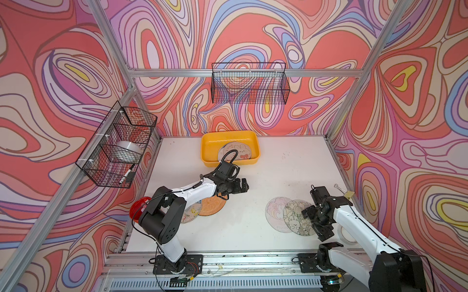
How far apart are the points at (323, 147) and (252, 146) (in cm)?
47.7
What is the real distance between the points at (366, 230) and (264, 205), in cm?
48.1
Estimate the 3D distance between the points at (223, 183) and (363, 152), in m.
0.756
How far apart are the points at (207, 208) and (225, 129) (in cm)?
55.5
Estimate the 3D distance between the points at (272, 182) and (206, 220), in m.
0.409
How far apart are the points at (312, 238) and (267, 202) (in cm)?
25.5
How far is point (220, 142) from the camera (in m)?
1.193
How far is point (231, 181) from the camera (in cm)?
80.6
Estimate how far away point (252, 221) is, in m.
0.873
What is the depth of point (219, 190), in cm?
67.7
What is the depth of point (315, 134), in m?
1.272
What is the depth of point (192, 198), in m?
0.540
